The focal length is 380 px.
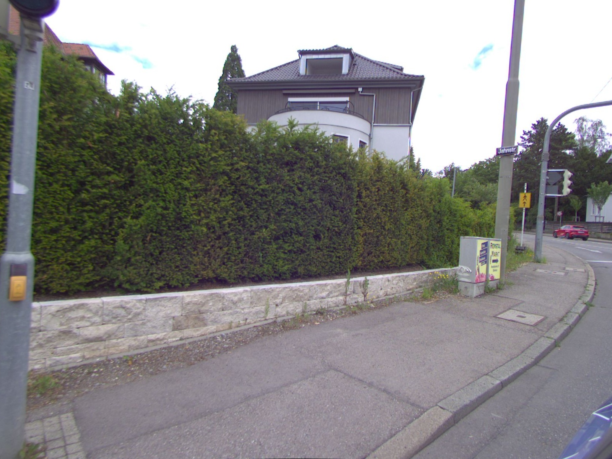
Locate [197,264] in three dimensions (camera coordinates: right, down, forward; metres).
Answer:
(-1.32, 0.41, 4.60)

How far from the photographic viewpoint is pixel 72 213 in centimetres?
377

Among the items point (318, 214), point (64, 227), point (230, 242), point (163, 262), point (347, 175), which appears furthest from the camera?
point (347, 175)

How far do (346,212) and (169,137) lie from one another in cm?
324

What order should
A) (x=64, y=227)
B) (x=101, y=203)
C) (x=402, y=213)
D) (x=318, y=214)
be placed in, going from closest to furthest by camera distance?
(x=64, y=227)
(x=101, y=203)
(x=318, y=214)
(x=402, y=213)

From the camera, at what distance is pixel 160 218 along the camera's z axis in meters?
4.33

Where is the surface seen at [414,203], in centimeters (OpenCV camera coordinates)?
(234, -53, 820)

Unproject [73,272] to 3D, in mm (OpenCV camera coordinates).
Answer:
(-2323, 412, 3757)

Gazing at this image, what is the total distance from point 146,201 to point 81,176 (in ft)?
2.17

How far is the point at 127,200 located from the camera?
4.12 metres

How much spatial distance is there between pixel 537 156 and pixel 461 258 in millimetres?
63737

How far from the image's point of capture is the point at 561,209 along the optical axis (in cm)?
5155

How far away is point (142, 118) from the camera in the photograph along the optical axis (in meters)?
4.26

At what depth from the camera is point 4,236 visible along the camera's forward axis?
338 cm

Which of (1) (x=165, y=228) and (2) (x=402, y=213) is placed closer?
(1) (x=165, y=228)

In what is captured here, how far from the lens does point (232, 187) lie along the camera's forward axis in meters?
5.00

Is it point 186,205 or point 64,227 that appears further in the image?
point 186,205

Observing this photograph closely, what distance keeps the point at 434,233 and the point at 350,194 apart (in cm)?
331

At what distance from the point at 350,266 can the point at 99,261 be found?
13.1ft

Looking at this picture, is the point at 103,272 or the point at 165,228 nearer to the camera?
the point at 103,272

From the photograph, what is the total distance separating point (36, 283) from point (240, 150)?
2740 mm

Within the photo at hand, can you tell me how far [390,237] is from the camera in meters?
7.45

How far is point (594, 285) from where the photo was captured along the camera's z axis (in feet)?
30.8
